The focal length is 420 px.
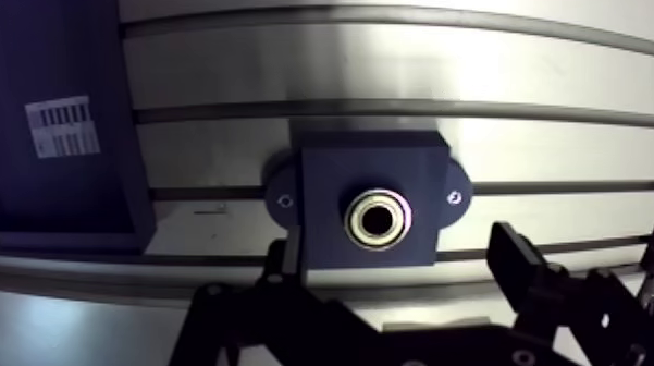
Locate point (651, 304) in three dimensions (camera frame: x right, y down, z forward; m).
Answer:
(0.293, 0.108, 0.281)

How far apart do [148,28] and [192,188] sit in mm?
98

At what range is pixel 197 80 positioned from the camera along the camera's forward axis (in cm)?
20.9

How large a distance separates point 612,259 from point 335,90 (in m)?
0.256

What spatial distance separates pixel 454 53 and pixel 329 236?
0.388 ft

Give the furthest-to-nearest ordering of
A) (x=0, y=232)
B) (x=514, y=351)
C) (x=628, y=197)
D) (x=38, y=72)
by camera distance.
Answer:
(x=628, y=197)
(x=0, y=232)
(x=38, y=72)
(x=514, y=351)

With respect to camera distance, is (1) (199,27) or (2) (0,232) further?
(2) (0,232)

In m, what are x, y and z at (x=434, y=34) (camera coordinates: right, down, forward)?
(0.055, -0.076, 0.200)

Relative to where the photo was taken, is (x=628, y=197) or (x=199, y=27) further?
(x=628, y=197)

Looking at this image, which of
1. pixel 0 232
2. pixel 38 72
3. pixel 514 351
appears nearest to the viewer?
pixel 514 351

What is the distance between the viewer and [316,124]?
0.221 m

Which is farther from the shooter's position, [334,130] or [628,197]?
[628,197]

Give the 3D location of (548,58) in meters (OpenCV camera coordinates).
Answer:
(0.125, -0.071, 0.204)

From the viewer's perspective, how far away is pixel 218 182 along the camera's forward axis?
236mm

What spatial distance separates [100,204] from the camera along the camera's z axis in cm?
23.3

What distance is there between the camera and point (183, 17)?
198 mm

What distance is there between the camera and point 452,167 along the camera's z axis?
8.93 inches

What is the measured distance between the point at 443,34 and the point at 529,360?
0.168m

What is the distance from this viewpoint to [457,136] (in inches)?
8.92

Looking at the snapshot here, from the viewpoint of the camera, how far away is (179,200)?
242 millimetres

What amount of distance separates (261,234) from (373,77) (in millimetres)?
115

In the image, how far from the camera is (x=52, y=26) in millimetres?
182

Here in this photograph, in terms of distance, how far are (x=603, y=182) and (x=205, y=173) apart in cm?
26.5
